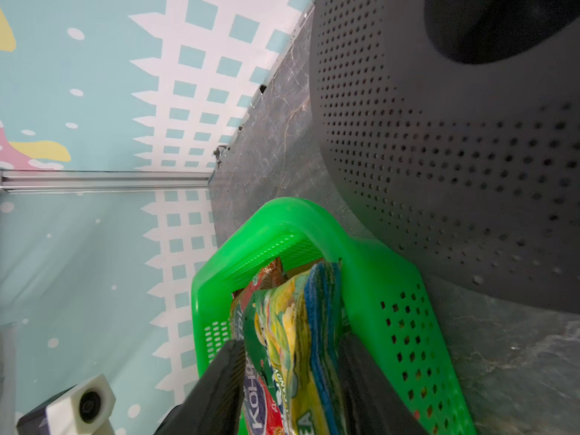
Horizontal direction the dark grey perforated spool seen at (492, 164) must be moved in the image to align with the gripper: left.
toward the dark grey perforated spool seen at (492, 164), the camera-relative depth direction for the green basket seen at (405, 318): closer
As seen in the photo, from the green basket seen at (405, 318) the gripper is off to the left.
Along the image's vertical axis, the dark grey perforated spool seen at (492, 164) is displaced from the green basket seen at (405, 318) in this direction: up.
